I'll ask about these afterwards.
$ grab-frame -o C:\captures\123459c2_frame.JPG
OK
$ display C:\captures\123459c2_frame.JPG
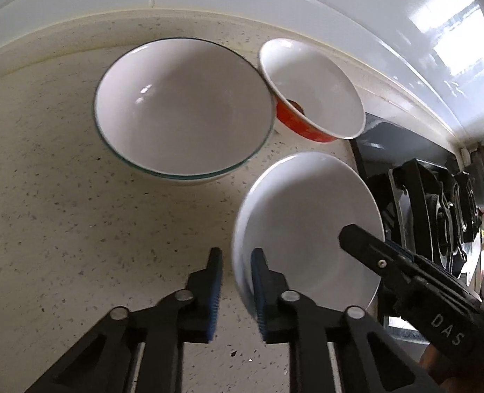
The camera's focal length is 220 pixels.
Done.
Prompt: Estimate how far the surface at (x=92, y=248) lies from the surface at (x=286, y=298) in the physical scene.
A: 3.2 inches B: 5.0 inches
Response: B

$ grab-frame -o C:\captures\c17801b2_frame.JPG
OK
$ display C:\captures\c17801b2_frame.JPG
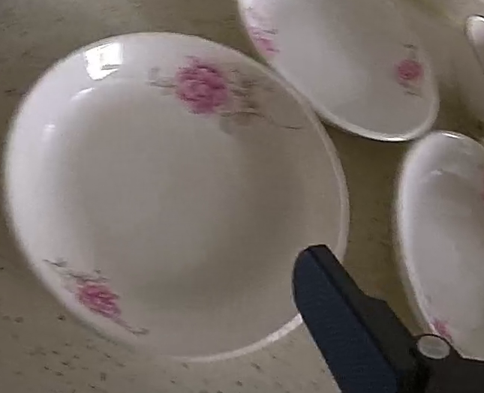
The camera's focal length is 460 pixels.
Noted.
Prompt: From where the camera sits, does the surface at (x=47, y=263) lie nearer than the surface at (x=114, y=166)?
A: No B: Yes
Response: B

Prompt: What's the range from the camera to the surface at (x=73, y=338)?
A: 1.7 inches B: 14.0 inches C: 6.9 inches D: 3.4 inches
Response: C

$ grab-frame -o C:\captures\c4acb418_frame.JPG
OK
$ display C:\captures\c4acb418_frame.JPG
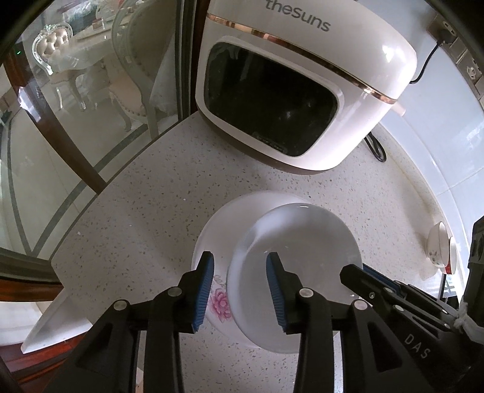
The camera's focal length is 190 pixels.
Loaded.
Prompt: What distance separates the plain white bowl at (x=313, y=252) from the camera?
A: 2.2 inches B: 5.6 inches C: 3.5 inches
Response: B

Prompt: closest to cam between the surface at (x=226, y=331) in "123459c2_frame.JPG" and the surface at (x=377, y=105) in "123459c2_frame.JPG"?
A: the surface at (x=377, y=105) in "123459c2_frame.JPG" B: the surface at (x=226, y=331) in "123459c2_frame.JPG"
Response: B

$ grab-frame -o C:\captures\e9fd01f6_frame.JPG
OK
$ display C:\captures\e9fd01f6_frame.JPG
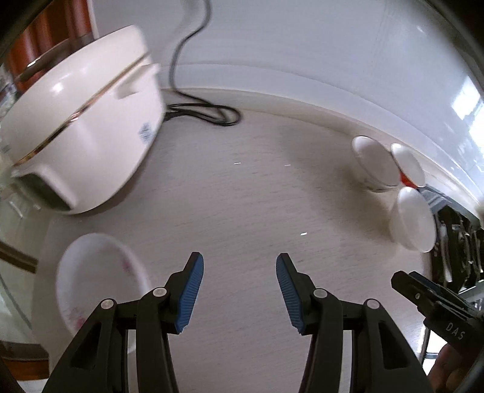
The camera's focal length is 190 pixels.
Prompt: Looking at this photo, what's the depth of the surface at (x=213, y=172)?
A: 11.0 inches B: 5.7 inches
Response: A

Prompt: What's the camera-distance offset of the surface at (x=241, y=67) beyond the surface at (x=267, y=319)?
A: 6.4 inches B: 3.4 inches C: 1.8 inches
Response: B

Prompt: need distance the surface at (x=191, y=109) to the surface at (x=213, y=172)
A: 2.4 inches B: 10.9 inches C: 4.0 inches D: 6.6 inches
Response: D

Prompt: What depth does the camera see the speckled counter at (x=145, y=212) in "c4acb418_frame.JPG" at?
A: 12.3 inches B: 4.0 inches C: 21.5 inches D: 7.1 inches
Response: D

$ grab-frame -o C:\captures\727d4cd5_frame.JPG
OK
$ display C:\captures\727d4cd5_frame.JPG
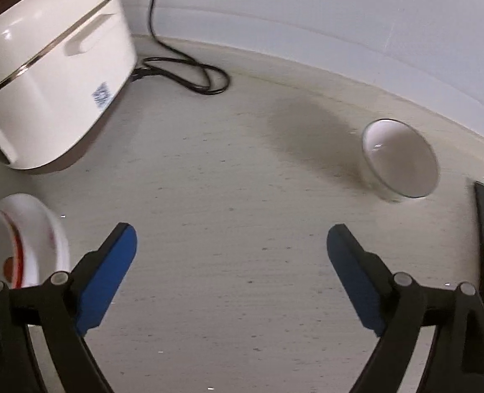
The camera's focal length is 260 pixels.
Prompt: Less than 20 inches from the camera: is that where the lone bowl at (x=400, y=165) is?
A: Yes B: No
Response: A

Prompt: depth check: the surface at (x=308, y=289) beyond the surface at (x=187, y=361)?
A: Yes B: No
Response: A

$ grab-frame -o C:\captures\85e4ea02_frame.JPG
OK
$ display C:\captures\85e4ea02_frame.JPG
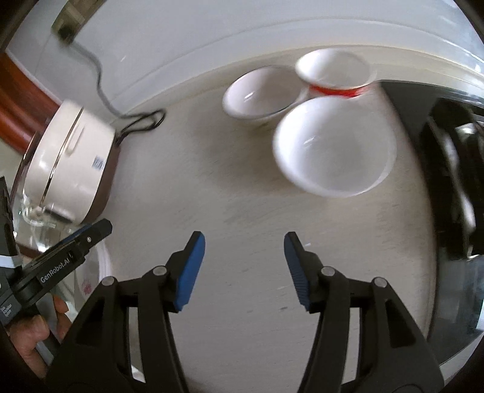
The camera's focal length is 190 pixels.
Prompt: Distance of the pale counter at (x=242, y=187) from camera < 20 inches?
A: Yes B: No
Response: A

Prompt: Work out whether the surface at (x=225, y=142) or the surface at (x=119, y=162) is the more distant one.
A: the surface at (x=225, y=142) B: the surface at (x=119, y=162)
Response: B

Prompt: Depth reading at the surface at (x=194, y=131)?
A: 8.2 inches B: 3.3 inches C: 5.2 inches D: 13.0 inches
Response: D

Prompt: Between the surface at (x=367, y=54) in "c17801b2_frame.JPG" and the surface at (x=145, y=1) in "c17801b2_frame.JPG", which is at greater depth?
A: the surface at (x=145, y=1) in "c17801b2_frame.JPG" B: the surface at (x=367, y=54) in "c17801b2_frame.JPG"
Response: B

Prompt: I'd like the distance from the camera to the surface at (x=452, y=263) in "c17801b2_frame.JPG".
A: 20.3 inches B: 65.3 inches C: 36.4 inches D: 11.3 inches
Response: D

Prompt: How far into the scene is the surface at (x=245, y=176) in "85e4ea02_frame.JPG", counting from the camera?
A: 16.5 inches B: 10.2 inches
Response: B

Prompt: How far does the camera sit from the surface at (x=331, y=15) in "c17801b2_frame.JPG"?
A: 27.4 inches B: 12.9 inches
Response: B

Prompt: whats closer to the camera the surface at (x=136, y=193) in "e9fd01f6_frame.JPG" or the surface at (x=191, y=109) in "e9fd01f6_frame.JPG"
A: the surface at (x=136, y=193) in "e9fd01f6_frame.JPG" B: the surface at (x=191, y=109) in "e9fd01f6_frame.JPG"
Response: A

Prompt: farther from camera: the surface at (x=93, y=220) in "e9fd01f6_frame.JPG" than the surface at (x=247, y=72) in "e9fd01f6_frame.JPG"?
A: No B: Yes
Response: A

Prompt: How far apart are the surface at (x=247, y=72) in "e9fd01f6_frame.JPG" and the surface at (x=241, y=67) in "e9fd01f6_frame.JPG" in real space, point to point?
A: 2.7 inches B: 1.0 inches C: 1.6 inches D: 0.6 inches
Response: D

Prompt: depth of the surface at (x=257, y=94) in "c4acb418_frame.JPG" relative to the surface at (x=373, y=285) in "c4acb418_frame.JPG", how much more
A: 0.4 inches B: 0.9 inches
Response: B

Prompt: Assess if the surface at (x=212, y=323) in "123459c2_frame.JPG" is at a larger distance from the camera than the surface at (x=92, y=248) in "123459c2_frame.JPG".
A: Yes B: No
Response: B

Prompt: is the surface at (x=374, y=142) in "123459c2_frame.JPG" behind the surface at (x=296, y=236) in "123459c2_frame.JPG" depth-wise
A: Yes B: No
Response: A

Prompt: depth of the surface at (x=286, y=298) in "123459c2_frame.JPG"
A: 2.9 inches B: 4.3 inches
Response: A

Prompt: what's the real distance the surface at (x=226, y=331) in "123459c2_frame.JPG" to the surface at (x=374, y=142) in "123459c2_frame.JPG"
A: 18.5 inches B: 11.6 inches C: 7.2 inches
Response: B

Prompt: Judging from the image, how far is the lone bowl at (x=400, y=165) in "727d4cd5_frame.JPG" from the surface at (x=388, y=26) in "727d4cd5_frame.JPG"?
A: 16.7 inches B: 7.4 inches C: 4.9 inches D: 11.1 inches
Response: B

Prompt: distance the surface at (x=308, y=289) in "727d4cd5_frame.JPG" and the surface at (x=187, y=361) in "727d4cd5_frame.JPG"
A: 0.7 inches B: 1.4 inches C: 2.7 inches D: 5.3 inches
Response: D

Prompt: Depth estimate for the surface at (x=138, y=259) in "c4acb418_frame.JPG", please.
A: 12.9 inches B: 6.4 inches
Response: B

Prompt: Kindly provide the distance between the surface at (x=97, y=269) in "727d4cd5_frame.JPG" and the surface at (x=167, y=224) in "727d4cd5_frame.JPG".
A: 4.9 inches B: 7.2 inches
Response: B

